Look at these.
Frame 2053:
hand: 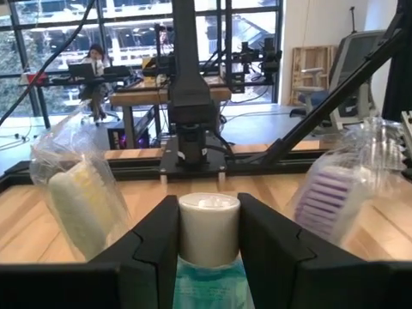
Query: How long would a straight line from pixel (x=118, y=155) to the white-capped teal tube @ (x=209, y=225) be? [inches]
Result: Approx. 24.1 inches
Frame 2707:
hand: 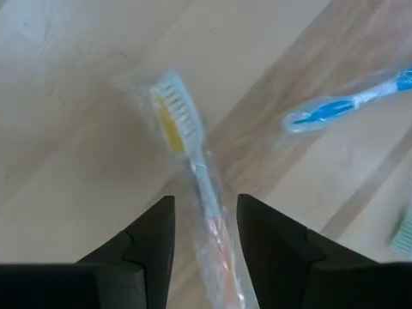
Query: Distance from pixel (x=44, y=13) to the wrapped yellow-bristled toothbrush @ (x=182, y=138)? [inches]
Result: Approx. 2.7 inches
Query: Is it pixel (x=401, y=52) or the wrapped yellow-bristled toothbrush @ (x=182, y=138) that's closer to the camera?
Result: The wrapped yellow-bristled toothbrush @ (x=182, y=138)
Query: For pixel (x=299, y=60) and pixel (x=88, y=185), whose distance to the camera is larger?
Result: Pixel (x=299, y=60)
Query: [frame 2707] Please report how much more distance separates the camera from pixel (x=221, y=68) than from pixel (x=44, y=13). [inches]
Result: Approx. 1.1 inches
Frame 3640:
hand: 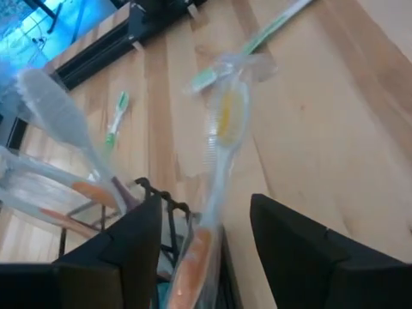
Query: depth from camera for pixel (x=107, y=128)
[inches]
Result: Approx. 15.6 inches
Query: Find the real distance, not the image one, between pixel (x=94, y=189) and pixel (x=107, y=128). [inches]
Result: Approx. 10.3 inches
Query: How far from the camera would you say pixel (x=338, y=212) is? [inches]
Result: Approx. 7.9 inches
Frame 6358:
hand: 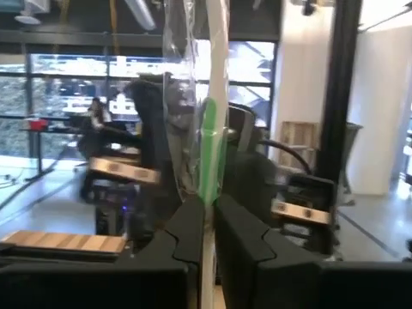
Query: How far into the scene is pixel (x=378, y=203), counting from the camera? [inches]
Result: Approx. 142.7 inches
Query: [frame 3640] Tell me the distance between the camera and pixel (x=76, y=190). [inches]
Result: Approx. 5.9 inches
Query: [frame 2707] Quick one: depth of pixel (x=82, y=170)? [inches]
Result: Approx. 4.3 inches
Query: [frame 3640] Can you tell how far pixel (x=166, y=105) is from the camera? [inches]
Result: Approx. 13.9 inches
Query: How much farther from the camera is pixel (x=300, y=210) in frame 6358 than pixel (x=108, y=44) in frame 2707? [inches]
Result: 3.8 inches
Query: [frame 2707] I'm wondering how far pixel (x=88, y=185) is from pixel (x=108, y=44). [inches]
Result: Approx. 2.2 inches
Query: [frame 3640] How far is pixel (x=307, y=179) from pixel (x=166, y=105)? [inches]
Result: Approx. 7.9 inches
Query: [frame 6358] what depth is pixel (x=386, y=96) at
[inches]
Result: Approx. 143.0 inches
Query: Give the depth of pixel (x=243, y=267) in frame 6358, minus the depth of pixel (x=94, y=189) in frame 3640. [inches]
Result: -3.5 inches
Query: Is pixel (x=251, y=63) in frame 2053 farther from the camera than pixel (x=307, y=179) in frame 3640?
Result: Yes
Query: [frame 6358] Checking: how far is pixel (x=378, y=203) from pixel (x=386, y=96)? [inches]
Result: Approx. 52.5 inches
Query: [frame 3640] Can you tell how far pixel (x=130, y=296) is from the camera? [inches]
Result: Approx. 2.4 inches
